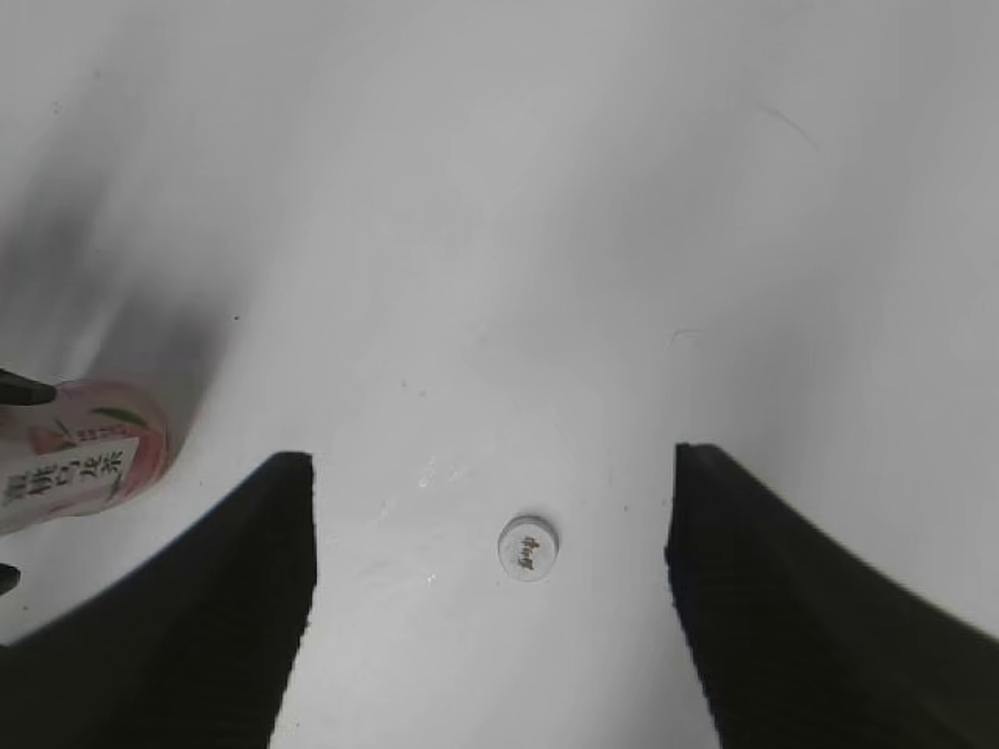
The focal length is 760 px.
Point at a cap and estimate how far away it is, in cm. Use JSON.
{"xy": [529, 546], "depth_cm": 38.7}
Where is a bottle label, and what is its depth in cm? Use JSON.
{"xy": [78, 459], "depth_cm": 31.8}
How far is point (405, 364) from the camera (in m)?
0.394
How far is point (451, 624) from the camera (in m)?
0.392
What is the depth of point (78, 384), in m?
0.362
